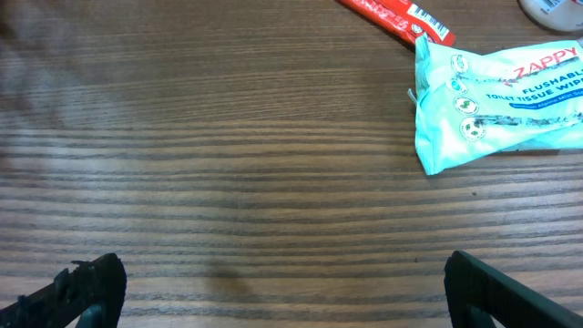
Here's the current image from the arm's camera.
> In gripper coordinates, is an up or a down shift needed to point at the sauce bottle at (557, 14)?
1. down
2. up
2. up
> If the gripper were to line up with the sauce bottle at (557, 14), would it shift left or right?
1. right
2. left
1. right
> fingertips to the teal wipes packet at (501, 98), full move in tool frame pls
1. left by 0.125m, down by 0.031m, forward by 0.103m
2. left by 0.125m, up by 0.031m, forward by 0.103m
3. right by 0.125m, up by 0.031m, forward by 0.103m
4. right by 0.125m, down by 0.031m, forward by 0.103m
3. right by 0.125m, up by 0.031m, forward by 0.103m
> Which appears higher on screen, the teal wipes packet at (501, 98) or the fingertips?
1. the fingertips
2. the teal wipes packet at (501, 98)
2. the teal wipes packet at (501, 98)
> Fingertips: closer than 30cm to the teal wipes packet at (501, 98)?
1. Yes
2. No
1. Yes
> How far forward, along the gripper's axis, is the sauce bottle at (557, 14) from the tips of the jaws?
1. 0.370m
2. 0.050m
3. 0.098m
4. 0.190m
4. 0.190m
